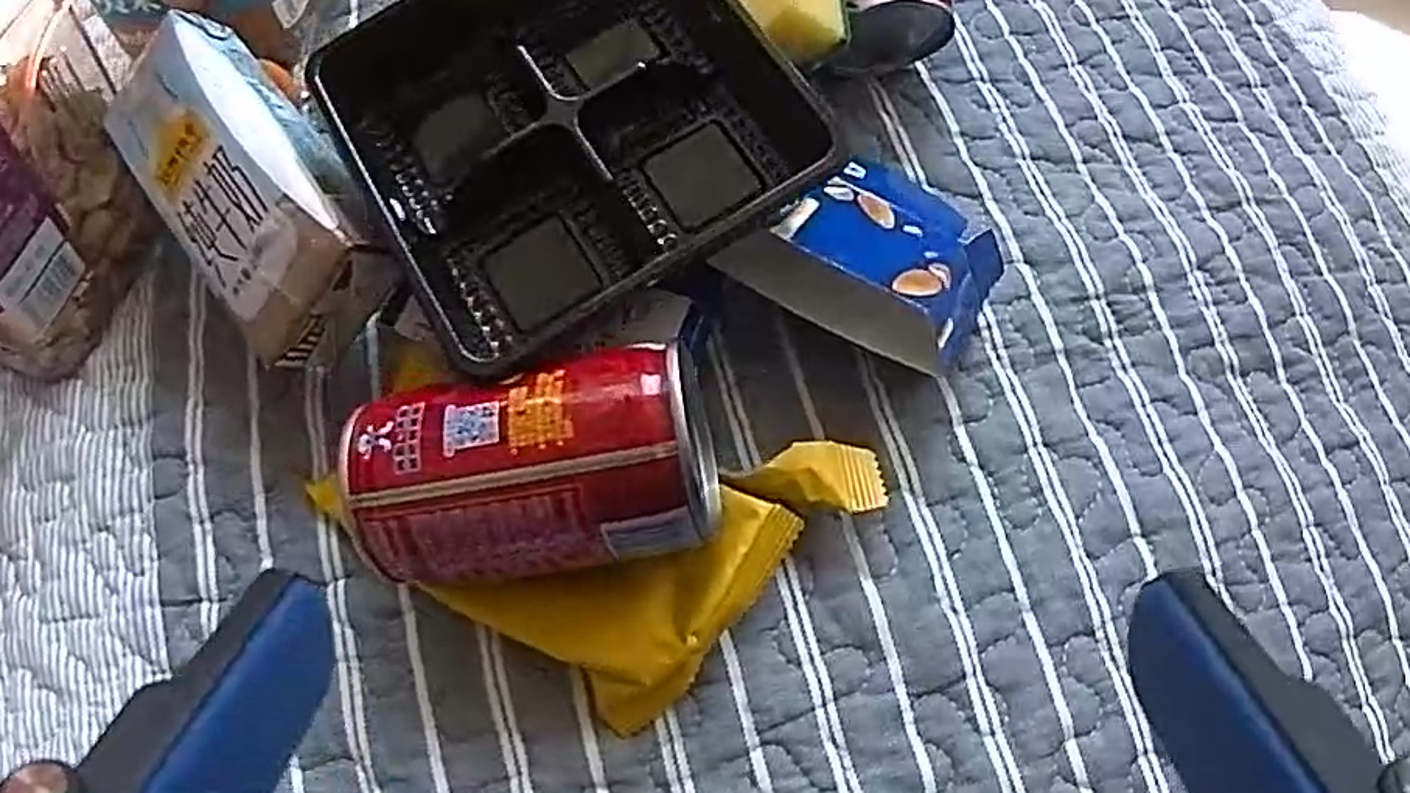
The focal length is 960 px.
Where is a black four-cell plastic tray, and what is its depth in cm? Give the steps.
Position in the image: (565, 115)
Edges: (382, 228), (751, 21)
Size in pixels = sqrt((751 - 382)**2 + (228 - 21)**2) = 423 px
Real size ~ 10.8 cm
Depth = focal length * real size / size in pixels = 960 * 10.8 / 423 = 24.5 cm
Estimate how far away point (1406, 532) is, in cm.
26.3
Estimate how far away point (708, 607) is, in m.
0.23
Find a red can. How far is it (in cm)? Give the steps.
Position in the image: (565, 465)
Edges: (510, 381), (546, 572)
Size in pixels = sqrt((546 - 510)**2 + (572 - 381)**2) = 194 px
Real size ~ 4.3 cm
Depth = focal length * real size / size in pixels = 960 * 4.3 / 194 = 21.3 cm
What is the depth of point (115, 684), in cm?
22.3
